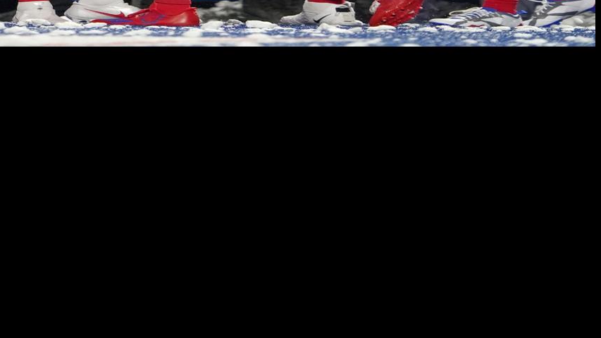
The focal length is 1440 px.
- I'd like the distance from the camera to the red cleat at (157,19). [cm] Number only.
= 416.8
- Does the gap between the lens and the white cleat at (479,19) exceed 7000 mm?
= no
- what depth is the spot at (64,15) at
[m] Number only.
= 4.234
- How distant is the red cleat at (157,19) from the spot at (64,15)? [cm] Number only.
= 28.4
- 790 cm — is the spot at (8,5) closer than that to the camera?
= yes
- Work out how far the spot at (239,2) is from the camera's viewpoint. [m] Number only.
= 4.274
